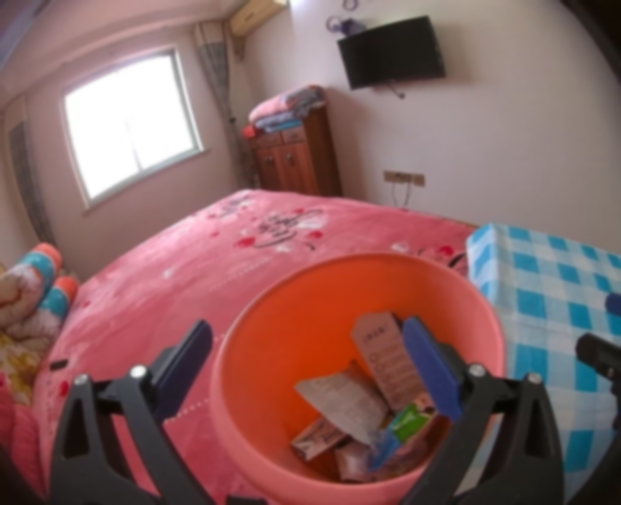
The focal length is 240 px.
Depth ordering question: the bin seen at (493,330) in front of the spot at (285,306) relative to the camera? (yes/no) Yes
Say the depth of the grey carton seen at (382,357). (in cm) About 23.3 cm from the camera.
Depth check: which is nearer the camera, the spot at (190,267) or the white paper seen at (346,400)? The white paper seen at (346,400) is nearer the lens.
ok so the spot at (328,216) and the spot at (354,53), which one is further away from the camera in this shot The spot at (354,53) is more distant.
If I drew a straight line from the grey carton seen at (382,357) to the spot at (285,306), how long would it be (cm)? Straight line: 12.0 cm.
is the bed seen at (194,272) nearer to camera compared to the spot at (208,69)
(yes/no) Yes
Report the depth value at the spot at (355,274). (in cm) Roughly 24.2 cm from the viewpoint.
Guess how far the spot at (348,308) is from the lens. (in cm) I'd estimate 25.3 cm.
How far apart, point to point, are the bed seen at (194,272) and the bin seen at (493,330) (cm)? Looks like 83.7 cm.
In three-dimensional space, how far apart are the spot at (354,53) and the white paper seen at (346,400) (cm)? About 186.1 cm apart.
